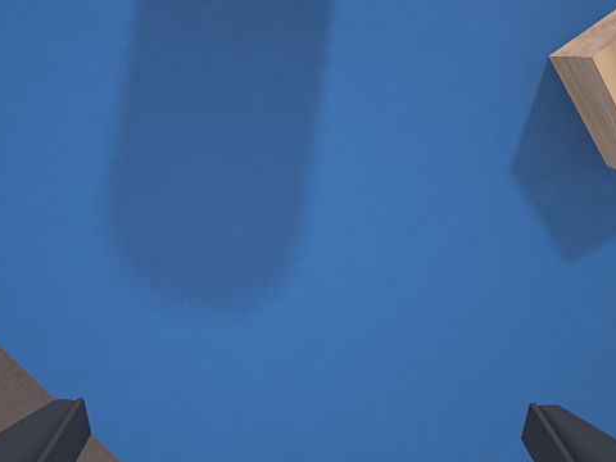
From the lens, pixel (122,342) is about 22.8 cm away.
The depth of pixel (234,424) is 24.8 cm.
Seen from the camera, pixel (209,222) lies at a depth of 20.3 cm.
